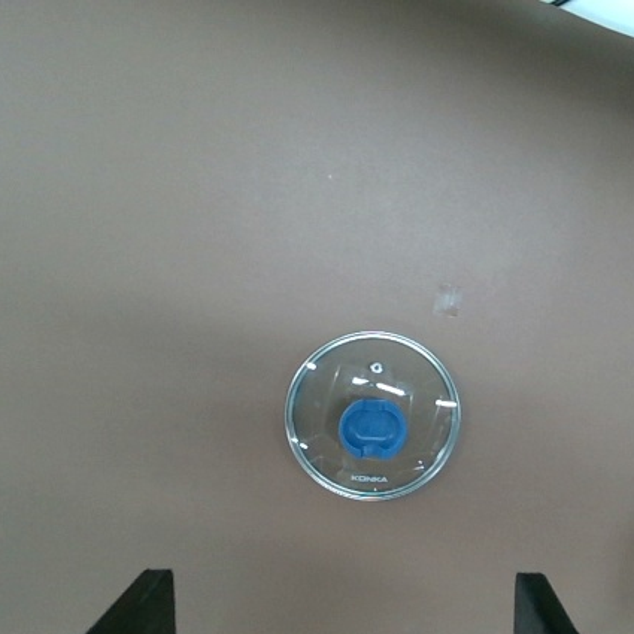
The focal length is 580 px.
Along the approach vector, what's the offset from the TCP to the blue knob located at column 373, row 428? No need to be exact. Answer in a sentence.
In the gripper's forward direction, the gap from the tips to the blue knob located at column 373, row 428 measures 36 cm.

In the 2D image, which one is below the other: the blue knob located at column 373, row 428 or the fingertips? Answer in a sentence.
In the 2D image, the fingertips are below the blue knob located at column 373, row 428.

